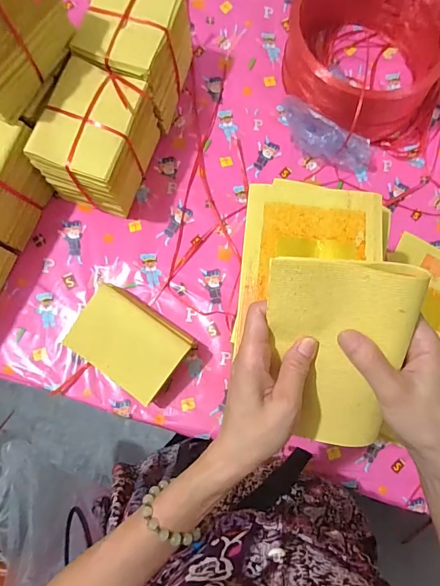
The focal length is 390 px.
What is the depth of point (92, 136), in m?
0.552
